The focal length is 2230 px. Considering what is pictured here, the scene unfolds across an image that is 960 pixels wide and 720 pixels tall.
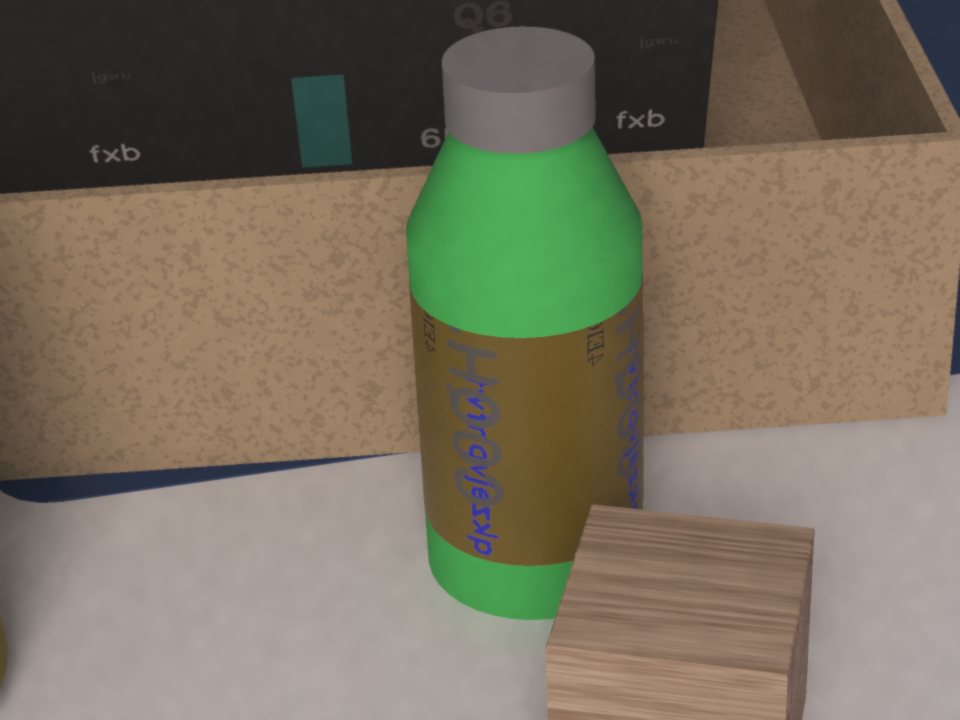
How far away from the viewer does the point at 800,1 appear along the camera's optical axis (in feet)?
2.211

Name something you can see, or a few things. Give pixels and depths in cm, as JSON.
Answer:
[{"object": "block", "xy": [682, 620], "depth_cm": 41.3}]

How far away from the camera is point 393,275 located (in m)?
0.510

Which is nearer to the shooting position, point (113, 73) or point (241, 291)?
point (241, 291)

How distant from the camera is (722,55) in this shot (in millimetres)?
706

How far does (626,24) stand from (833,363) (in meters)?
0.112

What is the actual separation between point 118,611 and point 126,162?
0.534 ft

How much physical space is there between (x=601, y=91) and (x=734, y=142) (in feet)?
0.230

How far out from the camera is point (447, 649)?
47.7cm

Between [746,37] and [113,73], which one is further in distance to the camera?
[746,37]

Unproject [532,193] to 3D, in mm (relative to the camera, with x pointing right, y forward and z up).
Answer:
(10, 435, 32)

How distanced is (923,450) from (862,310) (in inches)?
1.47

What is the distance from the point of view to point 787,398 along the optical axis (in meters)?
0.535

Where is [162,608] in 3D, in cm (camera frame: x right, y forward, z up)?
(-7.0, 49.2, -5.5)

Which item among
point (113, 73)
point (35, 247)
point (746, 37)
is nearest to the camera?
point (35, 247)

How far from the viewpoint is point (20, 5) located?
0.560 metres

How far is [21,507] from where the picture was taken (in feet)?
1.725

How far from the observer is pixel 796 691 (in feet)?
1.401
